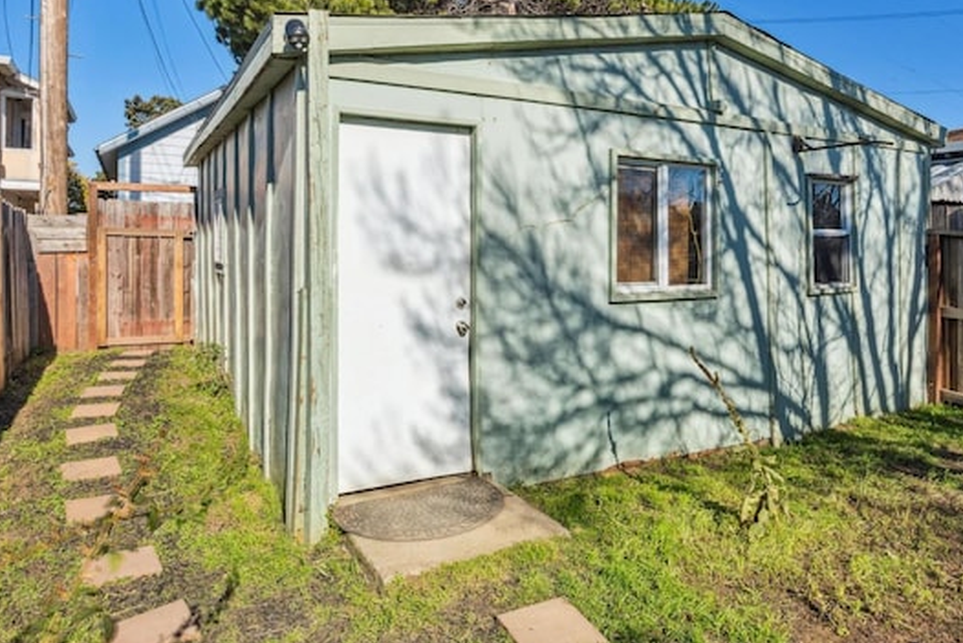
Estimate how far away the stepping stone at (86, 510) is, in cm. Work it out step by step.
Opposite edges: (64, 513), (113, 506)
Real span ≈ 28.0 cm
Span in pixels = √((113 - 64)² + (513 - 506)²) = 49 px
Focal length ≈ 660 px
Distance from the camera = focal length × real span / span in pixels = 660 × 28.0 / 49 = 377.1 cm
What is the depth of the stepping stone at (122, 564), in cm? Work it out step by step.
Opposite edges: (81, 575), (159, 559)
Real span ≈ 37.0 cm
Span in pixels = √((159 - 81)² + (575 - 559)²) = 80 px
Distance from the camera = focal length × real span / span in pixels = 660 × 37.0 / 80 = 305.2 cm
